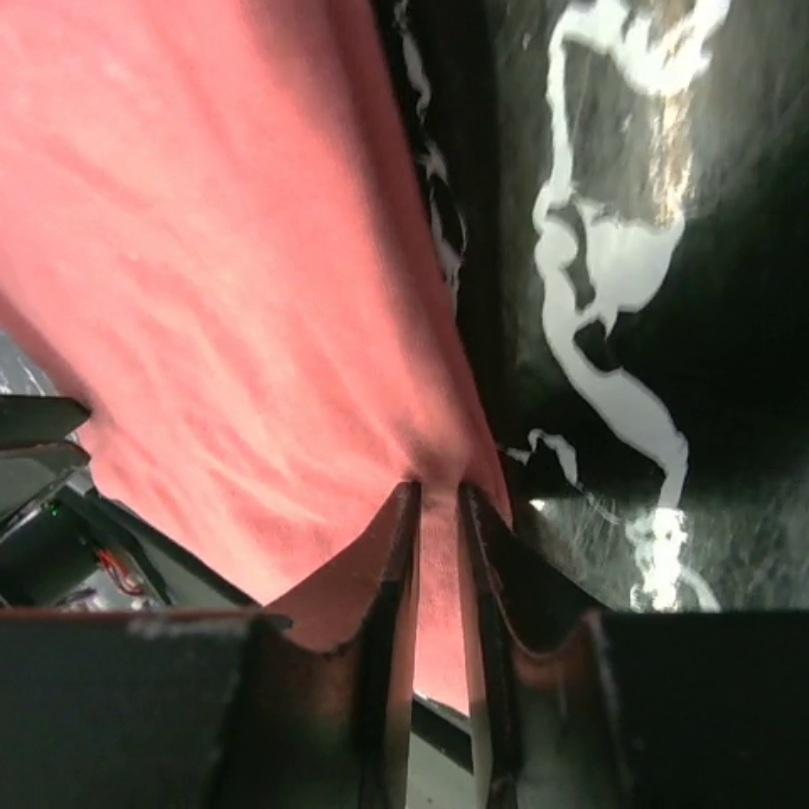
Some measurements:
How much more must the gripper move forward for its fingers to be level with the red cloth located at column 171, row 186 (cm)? 4.2
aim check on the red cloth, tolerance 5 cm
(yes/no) no
